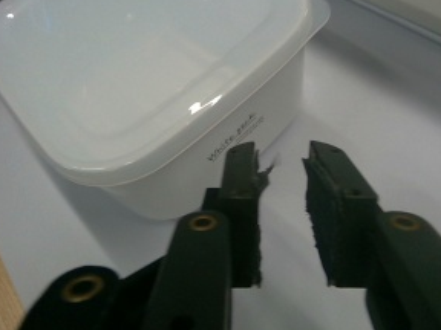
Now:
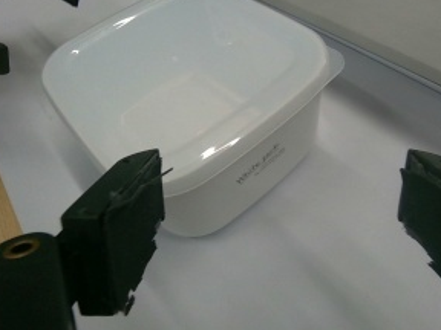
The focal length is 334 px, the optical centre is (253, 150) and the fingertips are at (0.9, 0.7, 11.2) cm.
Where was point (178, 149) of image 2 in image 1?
[139, 122]
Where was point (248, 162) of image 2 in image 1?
[220, 136]
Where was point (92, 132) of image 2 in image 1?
[35, 109]
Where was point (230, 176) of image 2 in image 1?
[199, 153]
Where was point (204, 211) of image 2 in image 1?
[176, 191]
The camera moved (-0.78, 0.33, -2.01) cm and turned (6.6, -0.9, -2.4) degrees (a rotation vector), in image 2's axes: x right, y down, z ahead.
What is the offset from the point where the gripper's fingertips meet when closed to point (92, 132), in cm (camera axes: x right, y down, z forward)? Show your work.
In image 1: (35, 109)
Lens distortion: small
Without the rotation = (35, 109) rotated by (-6.6, 0.9, 2.4) degrees = (45, 139)
Disparity in x = 45 − 92 = -47 px
Pixels from centre = 45 − 253 = -208 px
Depth = (focal length × move right − pixels from centre × move ahead) ÷ disparity = (334 × (-0.78) − (-208) × (-2.01)) ÷ (-47) = (-260.52 − 418.08) ÷ (-47) = -678.6 ÷ (-47) = 14.4 cm
Right of the camera = (x − centre x) × depth ÷ focal length = (92 − 253) × 14.4 ÷ 334 = -6.9 cm
Down from the camera = (y − centre y) × depth ÷ focal length = (132 − 150) × 14.4 ÷ 334 = -0.8 cm
Offset = (right, down, depth) − fingertips = (-6.9, -0.8, 14.4) − (0.9, 0.7, 11.2) = (-7.8, -1.5, 3.2) cm
Between the fingers? no
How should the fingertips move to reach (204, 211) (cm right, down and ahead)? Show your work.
In image 1: (176, 191)
Lens distortion: small
Without the rotation = (176, 191) rotated by (-6.6, 0.9, 2.4) degrees = (177, 227)
Disparity in x = 177 − 204 = -27 px
Pixels from centre = 177 − 253 = -76 px
Depth = (focal length × move right − pixels from centre × move ahead) ÷ disparity = (334 × (-0.78) − (-76) × (-2.01)) ÷ (-27) = (-260.52 − 152.76) ÷ (-27) = -413.28 ÷ (-27) = 15.3 cm
Right of the camera = (x − centre x) × depth ÷ focal length = (204 − 253) × 15.3 ÷ 334 = -2.2 cm
Down from the camera = (y − centre y) × depth ÷ focal length = (211 − 150) × 15.3 ÷ 334 = 2.8 cm
Offset = (right, down, depth) − fingertips = (-2.2, 2.8, 15.3) − (0.9, 0.7, 11.2) = (-3.1, 2.1, 4.1) cm
Between the fingers? no
